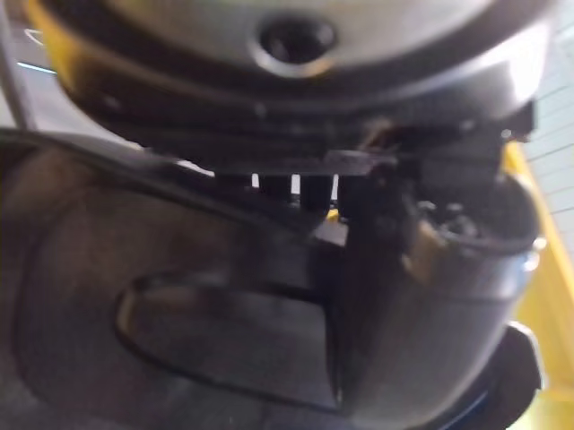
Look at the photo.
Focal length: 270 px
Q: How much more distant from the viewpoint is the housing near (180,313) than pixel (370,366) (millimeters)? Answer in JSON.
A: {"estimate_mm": 32}
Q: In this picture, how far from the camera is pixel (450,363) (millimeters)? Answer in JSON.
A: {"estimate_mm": 55}
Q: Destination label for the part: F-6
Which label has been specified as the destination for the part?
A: The specified destination label is F-6.
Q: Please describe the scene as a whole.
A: The photograph is a close view of dark parts that fill most of the frame, with a shiny, rounded metallic-looking part containing a dark round opening at the top. A dark, cylinder-like part stands to the right, and a broad dark surface with a rounded, elongated outline lies to the left. Yellow material and a pale, lined surface are visible along the right side.
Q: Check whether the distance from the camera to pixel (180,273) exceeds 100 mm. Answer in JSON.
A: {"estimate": false}
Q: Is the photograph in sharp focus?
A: No, the photograph is noticeably blurred and fine details are difficult to discern.
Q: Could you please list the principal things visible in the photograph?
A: Visible are a shiny rounded part with a dark hole, a dark cylinder-like part, a broad dark surface with an elongated outline, some yellow material and a pale lined surface.
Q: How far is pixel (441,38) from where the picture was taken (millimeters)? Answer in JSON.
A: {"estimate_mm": 41}
